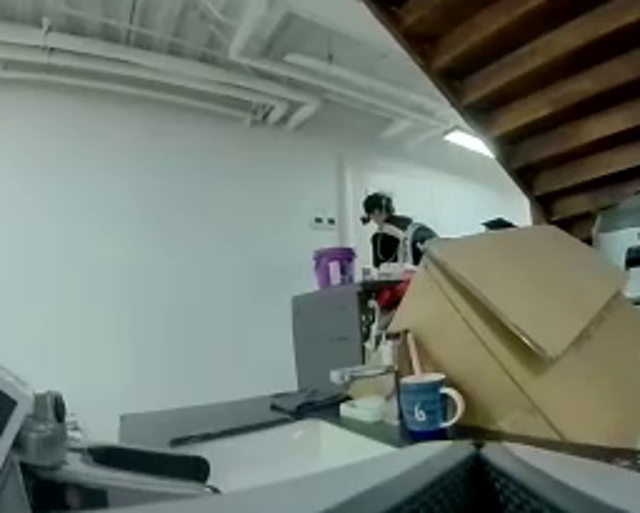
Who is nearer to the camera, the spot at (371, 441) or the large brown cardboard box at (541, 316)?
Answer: The large brown cardboard box at (541, 316).
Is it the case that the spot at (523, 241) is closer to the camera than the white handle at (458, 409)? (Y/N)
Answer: N.
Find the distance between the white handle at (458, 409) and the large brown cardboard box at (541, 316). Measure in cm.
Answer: 18.8 centimetres.
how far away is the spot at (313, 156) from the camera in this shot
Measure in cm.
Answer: 311.3 centimetres.
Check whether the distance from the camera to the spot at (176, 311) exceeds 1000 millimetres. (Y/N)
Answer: Y.
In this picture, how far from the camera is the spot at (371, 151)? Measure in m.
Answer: 3.313 metres.
